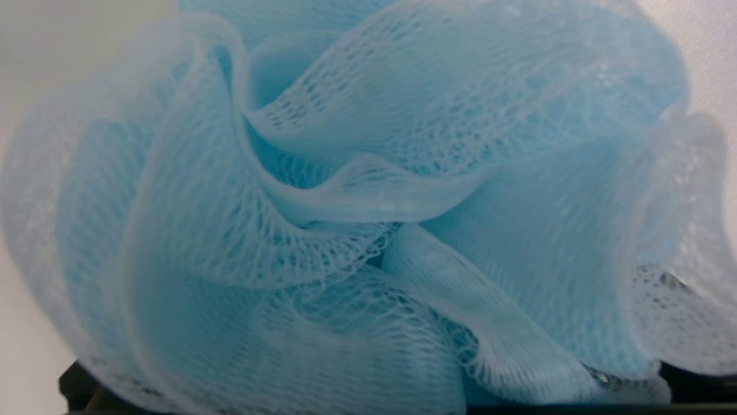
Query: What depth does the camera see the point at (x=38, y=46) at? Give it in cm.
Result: Roughly 12.2 cm from the viewpoint.
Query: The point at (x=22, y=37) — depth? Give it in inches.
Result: I'd estimate 4.7 in.
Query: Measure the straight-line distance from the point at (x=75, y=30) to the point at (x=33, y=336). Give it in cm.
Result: Approximately 18.9 cm.
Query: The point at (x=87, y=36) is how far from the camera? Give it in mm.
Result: About 119 mm from the camera.
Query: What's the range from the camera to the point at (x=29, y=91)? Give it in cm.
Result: Approximately 13.1 cm.
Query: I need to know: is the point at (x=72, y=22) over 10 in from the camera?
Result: No.
